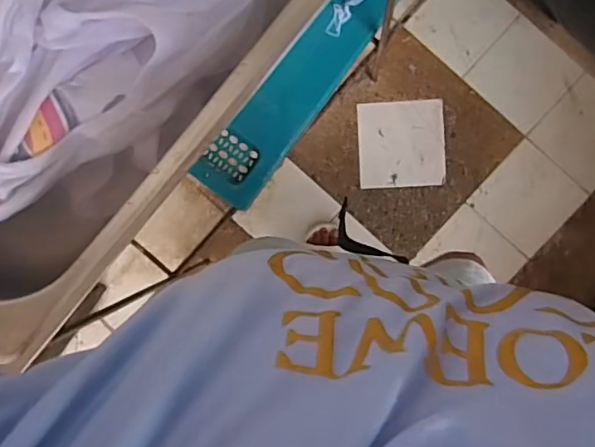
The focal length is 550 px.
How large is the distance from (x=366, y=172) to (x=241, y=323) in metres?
1.076

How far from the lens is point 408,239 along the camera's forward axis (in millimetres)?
1268

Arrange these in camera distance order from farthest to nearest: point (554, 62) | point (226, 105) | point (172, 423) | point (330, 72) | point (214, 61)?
point (554, 62)
point (330, 72)
point (214, 61)
point (226, 105)
point (172, 423)

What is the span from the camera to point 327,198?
1265 mm

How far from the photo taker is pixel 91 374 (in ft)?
0.605

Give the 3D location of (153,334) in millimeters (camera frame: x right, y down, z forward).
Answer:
(-55, 42, 210)

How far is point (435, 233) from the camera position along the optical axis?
4.149 feet

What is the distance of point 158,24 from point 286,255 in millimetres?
313

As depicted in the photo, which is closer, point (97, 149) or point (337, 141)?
point (97, 149)

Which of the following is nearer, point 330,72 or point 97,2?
point 97,2

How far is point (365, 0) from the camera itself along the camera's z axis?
0.978 metres

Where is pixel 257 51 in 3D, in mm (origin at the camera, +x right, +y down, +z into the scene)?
(-34, -146, 466)

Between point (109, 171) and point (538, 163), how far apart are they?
1007 millimetres

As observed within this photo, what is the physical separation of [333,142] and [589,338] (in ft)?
3.532

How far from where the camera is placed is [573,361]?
213 millimetres

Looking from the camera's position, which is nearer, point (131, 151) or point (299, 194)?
point (131, 151)

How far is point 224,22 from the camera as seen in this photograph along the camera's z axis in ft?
1.675

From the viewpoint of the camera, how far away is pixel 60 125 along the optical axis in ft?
1.689

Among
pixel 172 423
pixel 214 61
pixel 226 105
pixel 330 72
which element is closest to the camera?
pixel 172 423

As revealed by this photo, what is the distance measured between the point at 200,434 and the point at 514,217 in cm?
119.5

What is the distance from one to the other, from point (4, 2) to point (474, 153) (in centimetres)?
102.1

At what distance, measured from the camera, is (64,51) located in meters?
0.495

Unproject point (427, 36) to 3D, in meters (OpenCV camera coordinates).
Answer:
(0.296, -0.425, 1.244)
